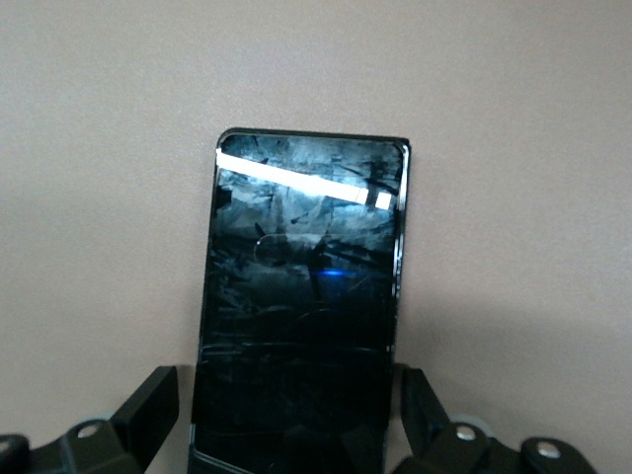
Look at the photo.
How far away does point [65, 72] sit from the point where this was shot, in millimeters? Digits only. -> 159
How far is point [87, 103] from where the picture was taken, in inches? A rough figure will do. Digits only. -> 6
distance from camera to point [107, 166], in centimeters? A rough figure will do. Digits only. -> 16
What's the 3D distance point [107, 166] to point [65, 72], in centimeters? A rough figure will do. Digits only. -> 4
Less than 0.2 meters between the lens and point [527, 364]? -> yes
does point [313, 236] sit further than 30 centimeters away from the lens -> no
